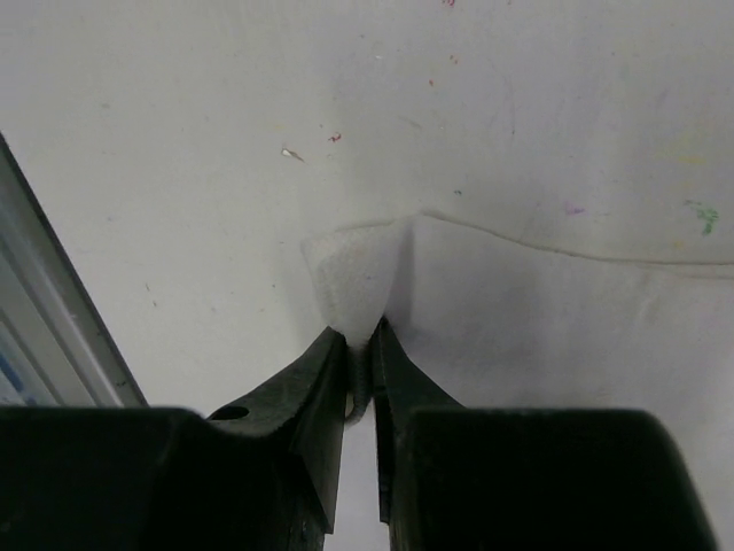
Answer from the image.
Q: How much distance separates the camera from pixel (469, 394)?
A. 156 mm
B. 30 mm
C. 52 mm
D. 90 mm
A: A. 156 mm
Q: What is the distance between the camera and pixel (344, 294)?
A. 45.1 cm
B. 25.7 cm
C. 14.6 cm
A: C. 14.6 cm
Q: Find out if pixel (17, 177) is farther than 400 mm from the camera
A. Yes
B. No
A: B. No
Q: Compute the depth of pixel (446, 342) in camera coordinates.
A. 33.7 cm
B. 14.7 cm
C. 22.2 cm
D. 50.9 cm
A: B. 14.7 cm
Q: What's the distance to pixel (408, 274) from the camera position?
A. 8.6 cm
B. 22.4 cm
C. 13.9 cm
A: C. 13.9 cm
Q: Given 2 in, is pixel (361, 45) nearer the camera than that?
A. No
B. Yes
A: A. No
